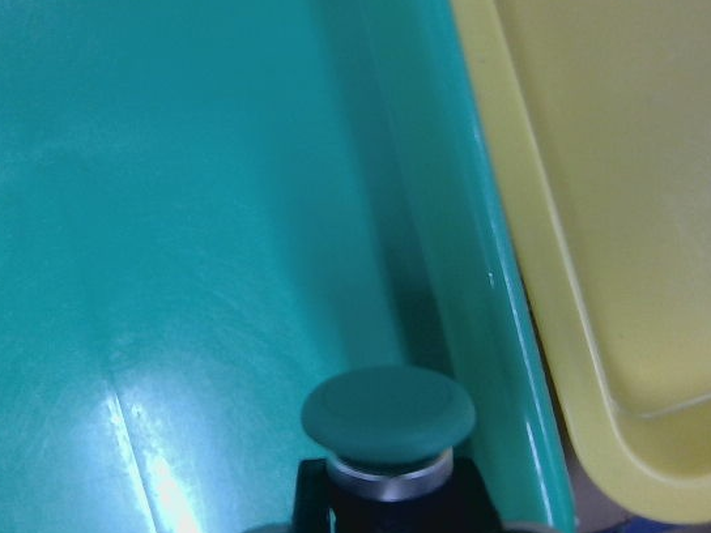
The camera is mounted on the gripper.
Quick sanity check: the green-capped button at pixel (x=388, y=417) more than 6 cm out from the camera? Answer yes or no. Yes.
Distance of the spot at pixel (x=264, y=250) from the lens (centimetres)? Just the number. 19.4
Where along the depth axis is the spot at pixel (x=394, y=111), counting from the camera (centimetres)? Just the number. 19.0
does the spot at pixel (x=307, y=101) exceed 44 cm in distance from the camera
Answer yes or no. No.
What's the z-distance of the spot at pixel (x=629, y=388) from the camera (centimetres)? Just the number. 20.6
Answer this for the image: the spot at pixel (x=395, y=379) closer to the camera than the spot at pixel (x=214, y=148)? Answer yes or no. Yes.
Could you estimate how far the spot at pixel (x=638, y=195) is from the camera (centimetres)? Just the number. 20.4
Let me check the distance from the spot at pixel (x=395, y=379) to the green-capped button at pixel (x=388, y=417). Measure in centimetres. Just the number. 1.7
